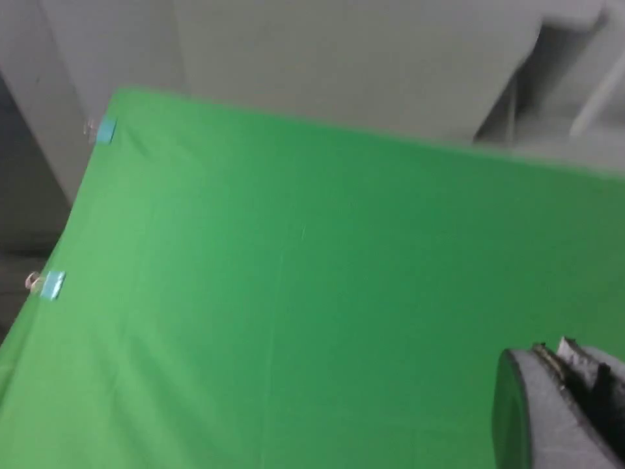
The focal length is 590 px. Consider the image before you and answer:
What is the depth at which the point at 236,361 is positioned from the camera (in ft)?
1.779

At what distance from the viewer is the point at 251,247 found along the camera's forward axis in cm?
60.9

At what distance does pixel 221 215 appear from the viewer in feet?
2.050

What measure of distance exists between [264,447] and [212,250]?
0.203 meters

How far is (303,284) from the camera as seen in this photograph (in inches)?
23.34

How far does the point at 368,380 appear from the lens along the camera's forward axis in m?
0.549

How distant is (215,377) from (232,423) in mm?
45

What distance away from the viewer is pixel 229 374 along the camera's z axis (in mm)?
535

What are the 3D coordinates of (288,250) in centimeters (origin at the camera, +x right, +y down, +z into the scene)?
(-2.5, 1.7, 61.2)

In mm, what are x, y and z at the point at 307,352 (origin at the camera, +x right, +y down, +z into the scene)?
(-5, 112, 555)

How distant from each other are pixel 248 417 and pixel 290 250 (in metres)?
0.176

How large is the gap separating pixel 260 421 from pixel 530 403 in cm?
45.2

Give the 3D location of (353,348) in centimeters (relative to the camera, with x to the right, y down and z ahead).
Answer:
(3.9, 11.0, 56.5)

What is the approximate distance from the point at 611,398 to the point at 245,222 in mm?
545

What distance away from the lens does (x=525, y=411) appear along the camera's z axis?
9.1cm

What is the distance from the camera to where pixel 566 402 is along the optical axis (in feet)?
0.307

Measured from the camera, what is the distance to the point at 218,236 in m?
0.611
